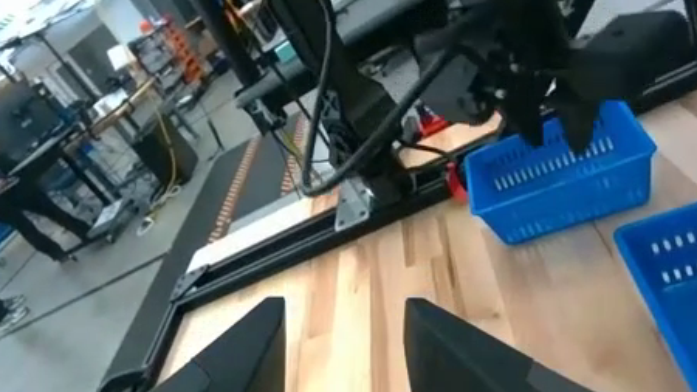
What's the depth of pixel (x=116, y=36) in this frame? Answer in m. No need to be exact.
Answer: 4.9 m from the camera.
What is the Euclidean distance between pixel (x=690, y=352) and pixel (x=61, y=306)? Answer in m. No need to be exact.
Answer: The distance is about 4.4 m.
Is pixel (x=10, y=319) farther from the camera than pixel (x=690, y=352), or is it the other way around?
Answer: Looks like pixel (x=10, y=319).
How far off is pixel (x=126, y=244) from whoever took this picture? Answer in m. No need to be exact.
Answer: 4.2 m from the camera.
